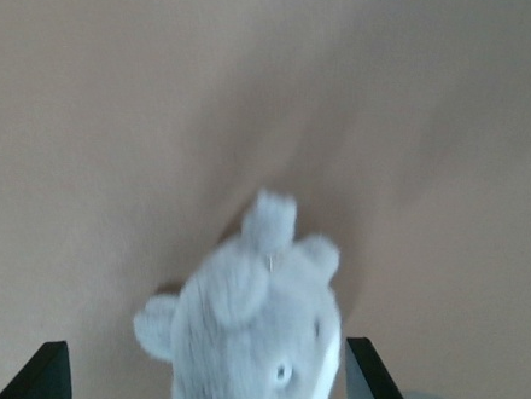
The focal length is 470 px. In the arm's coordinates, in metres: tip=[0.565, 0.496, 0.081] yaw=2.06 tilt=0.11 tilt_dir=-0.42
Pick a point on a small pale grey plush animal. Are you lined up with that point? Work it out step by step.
Small pale grey plush animal: pixel (255, 358)
Going straight down, the gripper lands at: (214, 326)
Offset right in the image ≈ 0.016 m
Offset up in the image ≈ -0.010 m
Image right, in the arm's axes = (cos(yaw), sin(yaw)) = (cos(2.06), sin(2.06)) = (-0.470, 0.883)
Image up, in the arm's axes = (-sin(yaw), cos(yaw)) = (-0.883, -0.470)
Move = offset right * image right + offset up * image up = 0.016 * (-0.470, 0.883) + (-0.010) * (-0.883, -0.470) = (0.001, 0.019) m
Goal = tip + move = (0.565, 0.496) + (0.001, 0.019) = (0.566, 0.515) m
Length of the move = sqrt(0.001^2 + 0.019^2) = 0.019 m
Lined up (within 0.02 m)? 0.019 < 0.02, so yes
